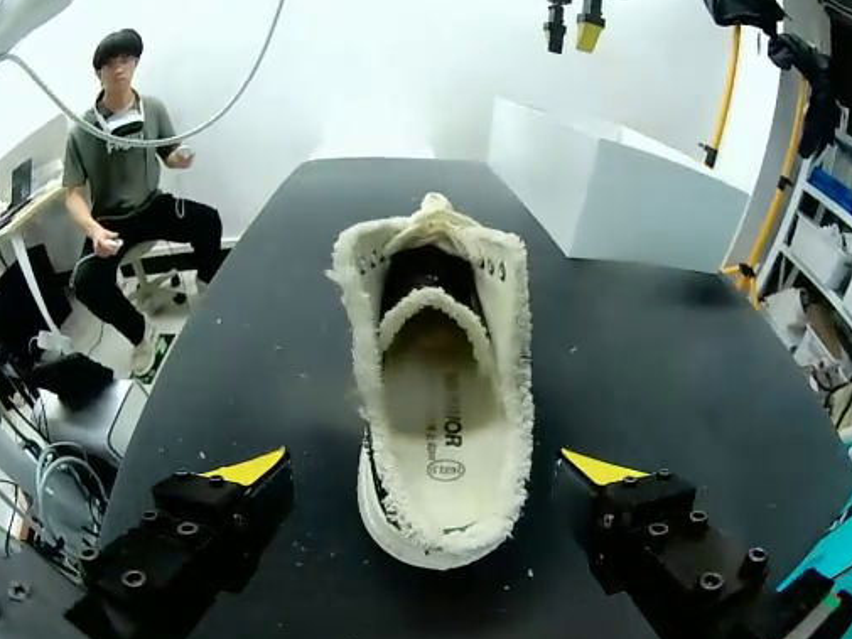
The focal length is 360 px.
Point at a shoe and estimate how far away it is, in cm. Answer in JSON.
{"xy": [427, 471], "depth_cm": 15.4}
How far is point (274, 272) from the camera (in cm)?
30.9
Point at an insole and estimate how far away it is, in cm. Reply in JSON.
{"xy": [446, 413], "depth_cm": 17.8}
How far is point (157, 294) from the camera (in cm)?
140.5
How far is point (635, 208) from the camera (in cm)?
33.1
